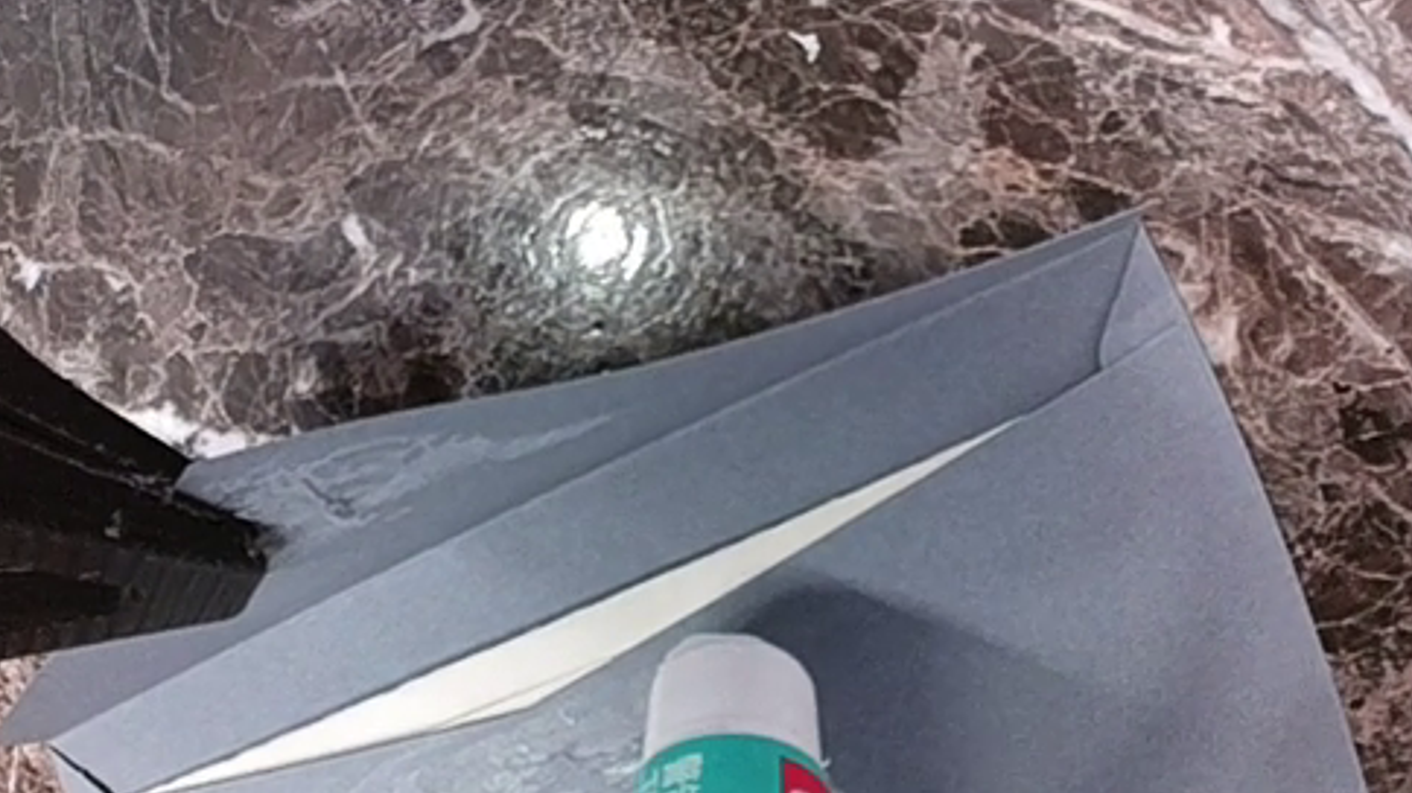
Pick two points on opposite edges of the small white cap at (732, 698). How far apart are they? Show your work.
True size ≈ 2.0 cm
Endpoints: (652, 698), (815, 698)
Size in pixels = 815 - 652 = 163 px
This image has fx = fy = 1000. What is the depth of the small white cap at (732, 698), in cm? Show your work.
Distance from the camera = focal length · true size / size in pixels = 1000 · 2.0 / 163 = 12.3 cm
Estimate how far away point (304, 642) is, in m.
0.160
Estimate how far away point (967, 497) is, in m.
0.135
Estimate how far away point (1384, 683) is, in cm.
12.0
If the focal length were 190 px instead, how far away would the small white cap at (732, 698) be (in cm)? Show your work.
Distance from the camera = focal length · true size / size in pixels = 190 · 2.0 / 163 = 2.3 cm
